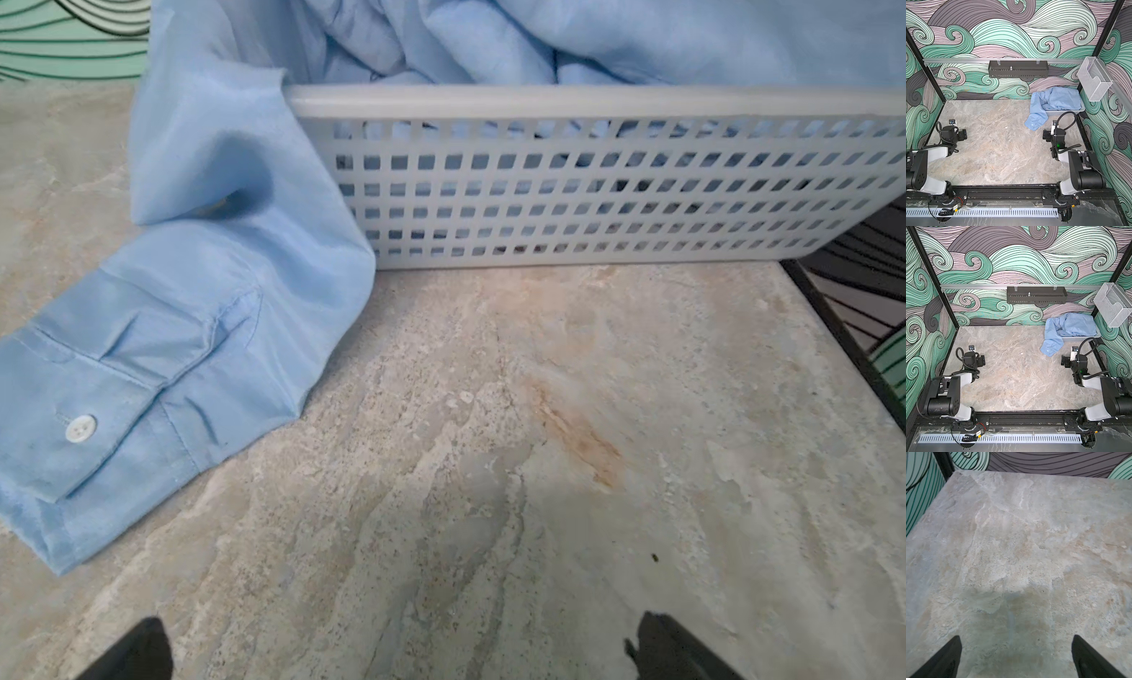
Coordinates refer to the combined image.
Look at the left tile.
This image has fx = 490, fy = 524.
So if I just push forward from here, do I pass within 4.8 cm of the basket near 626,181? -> No
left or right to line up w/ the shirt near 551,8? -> Right
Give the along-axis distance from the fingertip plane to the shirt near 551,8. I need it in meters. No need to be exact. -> 0.18 m
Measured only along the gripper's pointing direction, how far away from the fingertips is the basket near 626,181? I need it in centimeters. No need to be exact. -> 15 cm
